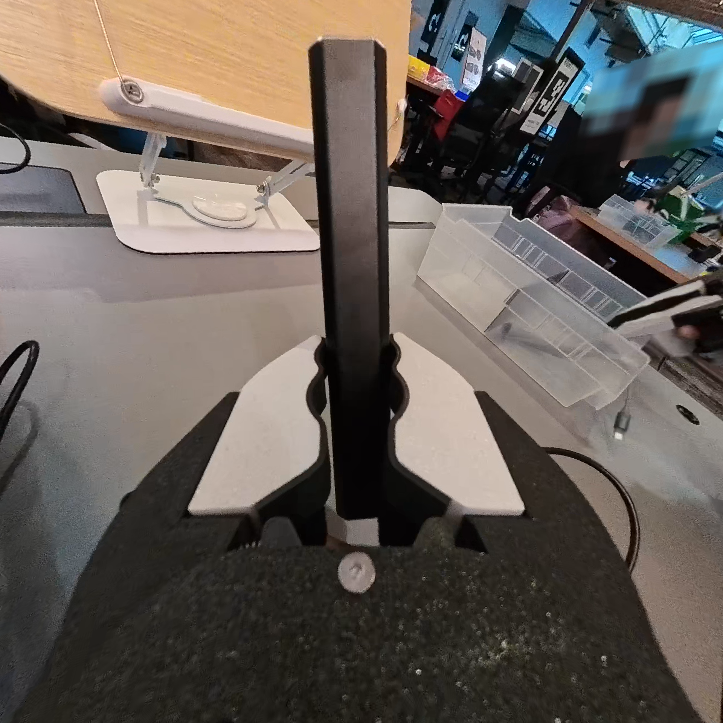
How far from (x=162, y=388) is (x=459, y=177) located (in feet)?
13.908

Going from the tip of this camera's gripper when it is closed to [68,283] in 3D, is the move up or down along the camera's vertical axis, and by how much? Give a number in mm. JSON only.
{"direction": "up", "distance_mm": 52}

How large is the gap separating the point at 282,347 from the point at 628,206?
1847 mm

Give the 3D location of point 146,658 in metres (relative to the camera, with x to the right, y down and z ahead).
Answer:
(-0.029, 0.040, 0.041)

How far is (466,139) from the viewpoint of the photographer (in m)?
2.568

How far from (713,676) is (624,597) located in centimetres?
31.7

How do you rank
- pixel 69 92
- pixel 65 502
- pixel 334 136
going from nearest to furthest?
pixel 334 136 → pixel 65 502 → pixel 69 92

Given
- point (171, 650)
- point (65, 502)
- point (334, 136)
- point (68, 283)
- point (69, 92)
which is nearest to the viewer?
point (171, 650)

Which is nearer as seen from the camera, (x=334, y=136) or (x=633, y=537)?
(x=334, y=136)

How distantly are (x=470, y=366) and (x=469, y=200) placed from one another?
3930mm

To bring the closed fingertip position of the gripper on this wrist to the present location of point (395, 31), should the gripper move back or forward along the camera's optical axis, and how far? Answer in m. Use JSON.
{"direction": "forward", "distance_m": 0.167}

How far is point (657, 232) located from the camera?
1331mm

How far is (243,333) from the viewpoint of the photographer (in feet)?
0.886

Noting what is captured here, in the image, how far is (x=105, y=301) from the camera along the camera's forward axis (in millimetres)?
243

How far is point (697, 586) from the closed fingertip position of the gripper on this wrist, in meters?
0.368

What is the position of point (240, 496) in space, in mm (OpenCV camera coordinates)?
(-26, 29, 64)

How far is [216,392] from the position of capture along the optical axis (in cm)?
22.5

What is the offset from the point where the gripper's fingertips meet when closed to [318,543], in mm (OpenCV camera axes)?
(-24, 119, 40)

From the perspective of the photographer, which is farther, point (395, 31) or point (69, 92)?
point (395, 31)

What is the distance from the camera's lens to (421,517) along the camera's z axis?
0.230ft

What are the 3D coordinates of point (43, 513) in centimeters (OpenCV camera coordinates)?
(-15.8, 7.6, 15.1)

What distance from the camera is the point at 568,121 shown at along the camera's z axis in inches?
64.87

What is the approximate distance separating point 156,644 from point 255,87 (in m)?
0.339

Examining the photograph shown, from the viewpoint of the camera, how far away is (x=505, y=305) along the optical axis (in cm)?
37.1

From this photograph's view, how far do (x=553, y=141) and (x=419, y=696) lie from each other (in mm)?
2384

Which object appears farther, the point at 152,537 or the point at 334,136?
the point at 334,136

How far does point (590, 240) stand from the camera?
1673 millimetres
